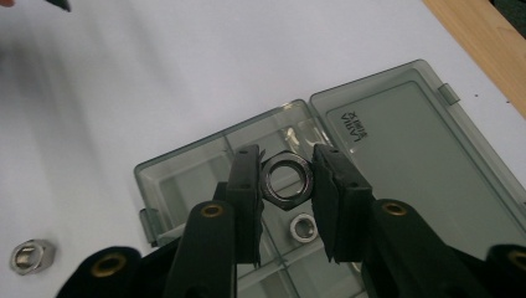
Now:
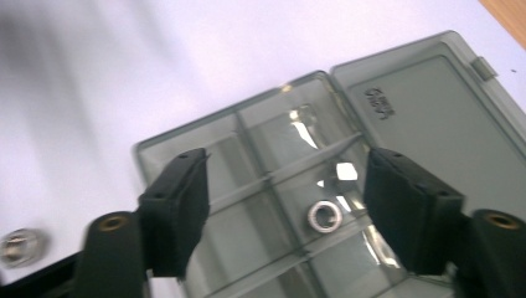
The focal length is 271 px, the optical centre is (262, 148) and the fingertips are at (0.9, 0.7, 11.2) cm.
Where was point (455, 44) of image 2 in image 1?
[425, 71]
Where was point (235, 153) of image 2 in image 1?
[224, 170]
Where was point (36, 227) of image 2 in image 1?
[44, 238]
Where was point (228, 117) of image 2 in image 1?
[220, 139]
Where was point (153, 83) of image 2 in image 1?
[151, 106]
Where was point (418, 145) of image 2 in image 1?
[388, 164]
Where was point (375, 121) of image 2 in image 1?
[349, 142]
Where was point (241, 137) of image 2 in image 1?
[230, 155]
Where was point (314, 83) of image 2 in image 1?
[295, 109]
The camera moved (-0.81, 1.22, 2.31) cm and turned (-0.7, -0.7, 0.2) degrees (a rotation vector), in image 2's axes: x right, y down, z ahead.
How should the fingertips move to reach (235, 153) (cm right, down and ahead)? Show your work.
In image 1: (224, 170)
Lens distortion: small
Corrected for the turn = (224, 170) rotated by (0.7, 0.7, -0.2) degrees = (227, 167)
Parallax in y = 167 - 153 = 14 px
Pixels from centre = 167 - 148 = 19 px
Depth = (focal length · move down - pixels from centre · move ahead) / parallax = (271 · 1.22 - 19 · 2.31) / 14 = (330.62 - 43.89) / 14 = 286.73 / 14 = 20.5 cm
Right of the camera = (x - centre x) · depth / focal length = (235 - 262) · 20.5 / 271 = -2.0 cm
Down from the camera = (y - centre y) · depth / focal length = (153 - 148) · 20.5 / 271 = 0.4 cm
Offset = (right, down, depth) - fingertips = (-2.0, 0.4, 20.5) - (0.9, 0.7, 11.2) = (-2.9, -0.3, 9.3) cm
Between the fingers? no
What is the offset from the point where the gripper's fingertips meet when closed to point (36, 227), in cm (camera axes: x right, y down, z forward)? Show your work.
In image 1: (44, 238)
Lens distortion: small
Corrected for the turn = (44, 238) rotated by (0.7, 0.7, -0.2) degrees = (51, 234)
Parallax in x = 51 - 36 = 15 px
Pixels from centre = 51 - 262 = -211 px
Depth = (focal length · move right - pixels from centre · move ahead) / parallax = (271 · (-0.81) - (-211) · 2.31) / 15 = (-219.51 - (-487.41)) / 15 = 267.9 / 15 = 17.9 cm
Right of the camera ≈ -15.1 cm
Down from the camera ≈ 5.2 cm
Offset = (right, down, depth) - fingertips = (-15.1, 5.2, 17.9) - (0.9, 0.7, 11.2) = (-16.0, 4.5, 6.7) cm
Between the fingers? no
